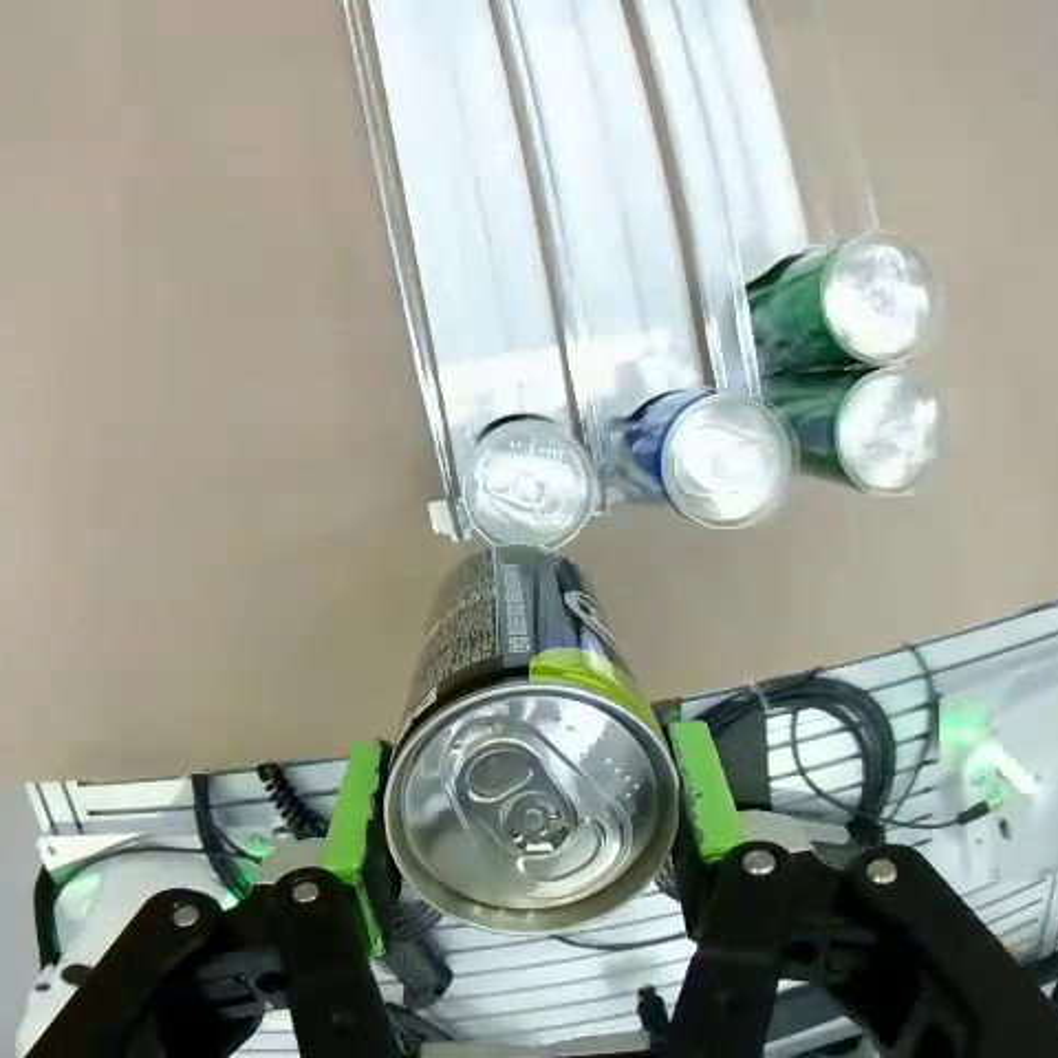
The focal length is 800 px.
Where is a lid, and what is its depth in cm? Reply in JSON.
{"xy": [530, 483], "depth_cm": 30.7}
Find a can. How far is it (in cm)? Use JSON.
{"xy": [854, 303], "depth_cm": 27.4}
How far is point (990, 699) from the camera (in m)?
0.61
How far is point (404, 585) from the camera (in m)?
0.44
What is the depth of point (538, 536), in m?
0.31
